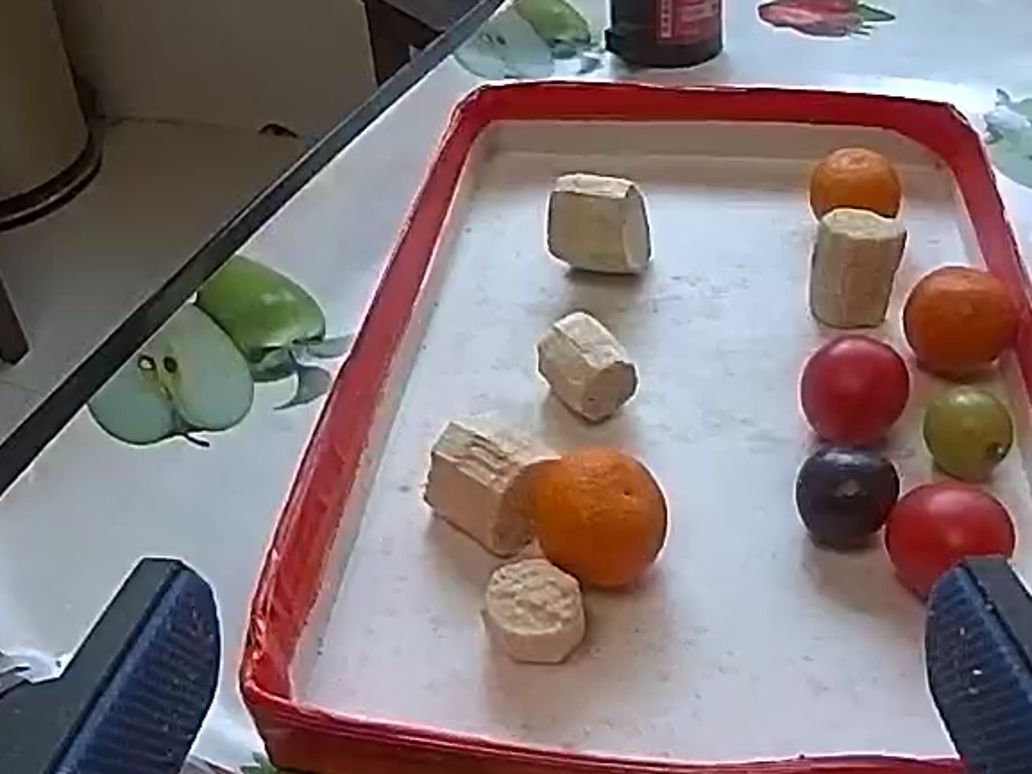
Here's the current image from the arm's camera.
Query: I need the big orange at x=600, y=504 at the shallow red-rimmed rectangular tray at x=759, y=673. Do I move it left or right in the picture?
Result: right
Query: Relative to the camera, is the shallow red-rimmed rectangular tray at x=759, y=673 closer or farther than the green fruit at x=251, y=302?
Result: closer
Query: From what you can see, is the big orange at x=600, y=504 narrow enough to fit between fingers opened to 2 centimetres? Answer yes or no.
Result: no
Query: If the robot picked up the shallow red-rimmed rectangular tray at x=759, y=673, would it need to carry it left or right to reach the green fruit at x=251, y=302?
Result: left
